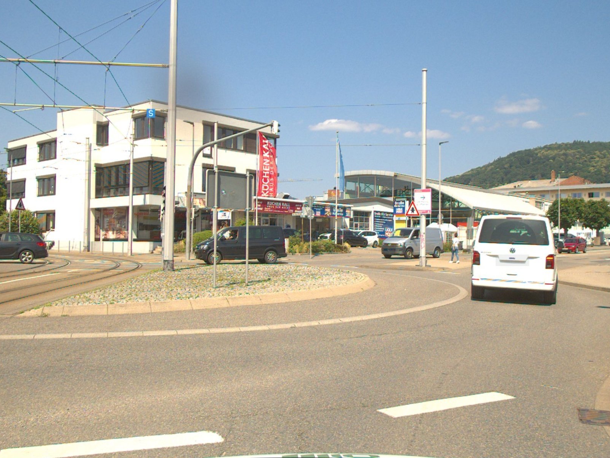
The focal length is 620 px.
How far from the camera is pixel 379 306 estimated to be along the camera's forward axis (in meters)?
12.3

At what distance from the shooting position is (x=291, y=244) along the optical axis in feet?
131

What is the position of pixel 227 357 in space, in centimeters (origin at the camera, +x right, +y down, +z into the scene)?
(-96, 151, 758)

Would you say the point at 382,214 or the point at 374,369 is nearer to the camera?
the point at 374,369

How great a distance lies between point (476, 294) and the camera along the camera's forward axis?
14677mm

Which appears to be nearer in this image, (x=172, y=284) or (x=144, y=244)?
(x=172, y=284)

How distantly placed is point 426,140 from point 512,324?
21.4 metres

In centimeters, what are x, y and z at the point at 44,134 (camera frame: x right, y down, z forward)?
(-2687, -930, 6317)

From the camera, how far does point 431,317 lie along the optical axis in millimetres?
11210

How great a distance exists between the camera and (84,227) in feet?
173

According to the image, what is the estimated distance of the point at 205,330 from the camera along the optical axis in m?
9.30

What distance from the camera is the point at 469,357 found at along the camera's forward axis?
7.70 metres

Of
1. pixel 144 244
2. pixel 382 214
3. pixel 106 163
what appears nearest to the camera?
pixel 144 244

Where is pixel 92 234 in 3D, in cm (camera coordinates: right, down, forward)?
(-1814, 47, 5234)

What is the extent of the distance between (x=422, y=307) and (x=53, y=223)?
5609 centimetres

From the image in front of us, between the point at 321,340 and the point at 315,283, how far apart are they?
6698 millimetres

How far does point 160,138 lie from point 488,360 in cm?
4419

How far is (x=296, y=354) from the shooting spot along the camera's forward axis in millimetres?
7712

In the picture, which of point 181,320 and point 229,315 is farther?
point 229,315

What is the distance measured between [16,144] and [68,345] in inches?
2635

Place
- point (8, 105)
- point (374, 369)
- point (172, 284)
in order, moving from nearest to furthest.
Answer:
1. point (374, 369)
2. point (172, 284)
3. point (8, 105)

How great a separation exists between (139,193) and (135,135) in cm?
471

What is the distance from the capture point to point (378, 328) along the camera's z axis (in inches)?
391
